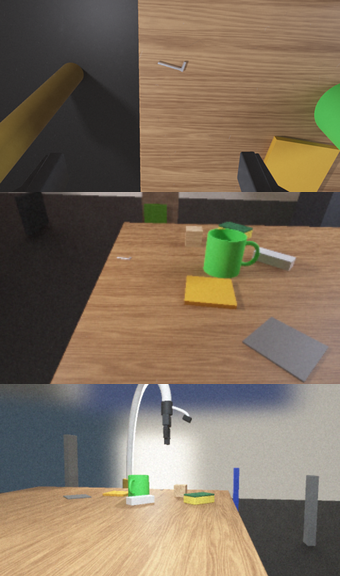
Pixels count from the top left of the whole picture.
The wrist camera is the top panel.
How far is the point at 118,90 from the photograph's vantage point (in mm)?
1104

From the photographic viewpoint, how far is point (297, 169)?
1.358ft

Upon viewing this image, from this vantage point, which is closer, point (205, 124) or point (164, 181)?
point (205, 124)

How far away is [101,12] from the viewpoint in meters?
0.970

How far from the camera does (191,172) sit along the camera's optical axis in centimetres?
43.0

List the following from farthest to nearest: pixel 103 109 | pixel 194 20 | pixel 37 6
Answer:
pixel 103 109 → pixel 37 6 → pixel 194 20

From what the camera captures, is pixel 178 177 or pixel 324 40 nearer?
pixel 324 40

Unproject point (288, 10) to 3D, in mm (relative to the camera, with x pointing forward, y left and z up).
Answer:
(322, -141, 102)

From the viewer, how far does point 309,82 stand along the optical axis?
0.362m

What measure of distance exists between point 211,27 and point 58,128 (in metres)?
1.035

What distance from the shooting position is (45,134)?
119.8cm

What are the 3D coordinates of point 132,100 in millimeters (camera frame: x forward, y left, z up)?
(1123, 156, -19)

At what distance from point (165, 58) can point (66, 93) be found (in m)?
0.649

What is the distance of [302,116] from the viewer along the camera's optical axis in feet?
1.260

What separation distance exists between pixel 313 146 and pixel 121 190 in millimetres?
1119

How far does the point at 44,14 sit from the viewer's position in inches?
38.33

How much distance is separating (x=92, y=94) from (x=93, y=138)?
8.63 inches
